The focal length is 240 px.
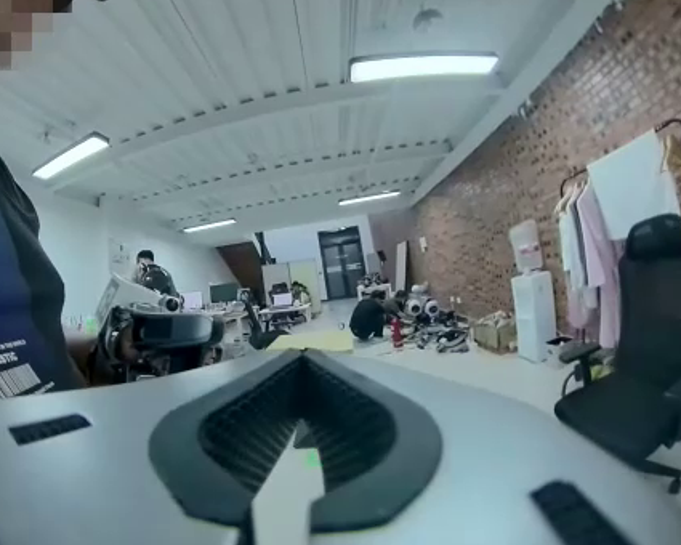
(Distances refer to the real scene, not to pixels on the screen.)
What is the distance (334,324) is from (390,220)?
3584 mm

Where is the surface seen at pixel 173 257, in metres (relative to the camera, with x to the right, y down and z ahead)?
(-3.686, -0.244, 4.598)

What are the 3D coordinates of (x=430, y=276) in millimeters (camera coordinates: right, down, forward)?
(2001, 115, 5394)

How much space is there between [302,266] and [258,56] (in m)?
6.478

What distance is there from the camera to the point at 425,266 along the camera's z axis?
18.261ft

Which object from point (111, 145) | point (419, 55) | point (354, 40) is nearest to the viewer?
point (419, 55)

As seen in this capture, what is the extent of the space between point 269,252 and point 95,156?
5.884 meters

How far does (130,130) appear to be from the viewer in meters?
1.671

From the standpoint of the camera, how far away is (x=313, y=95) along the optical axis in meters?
1.873

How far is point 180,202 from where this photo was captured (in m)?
3.870

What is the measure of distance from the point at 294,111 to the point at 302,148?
1100mm

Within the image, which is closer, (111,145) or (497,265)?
(111,145)

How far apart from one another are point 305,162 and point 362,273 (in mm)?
5209

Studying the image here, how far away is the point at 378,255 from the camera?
26.539 ft

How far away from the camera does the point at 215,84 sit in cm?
151.8

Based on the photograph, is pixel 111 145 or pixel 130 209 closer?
pixel 111 145

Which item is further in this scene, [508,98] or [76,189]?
[76,189]

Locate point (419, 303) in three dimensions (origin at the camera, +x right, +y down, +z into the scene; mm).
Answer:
(1645, 669, 5113)

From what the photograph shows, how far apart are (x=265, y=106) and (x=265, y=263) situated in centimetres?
608.2

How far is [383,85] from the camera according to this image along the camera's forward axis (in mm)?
1895

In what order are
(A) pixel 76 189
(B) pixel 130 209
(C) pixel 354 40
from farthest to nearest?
(B) pixel 130 209
(A) pixel 76 189
(C) pixel 354 40

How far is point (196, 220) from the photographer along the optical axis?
475.2cm

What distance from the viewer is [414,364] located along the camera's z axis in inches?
113.19
